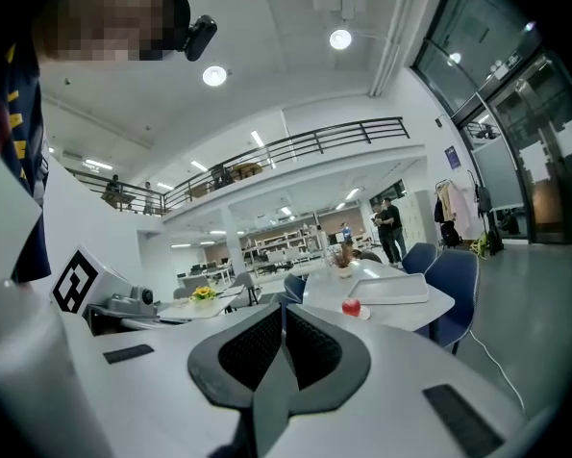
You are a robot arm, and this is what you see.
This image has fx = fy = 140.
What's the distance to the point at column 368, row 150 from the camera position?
9.4 ft.

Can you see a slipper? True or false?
False.

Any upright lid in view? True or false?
False.

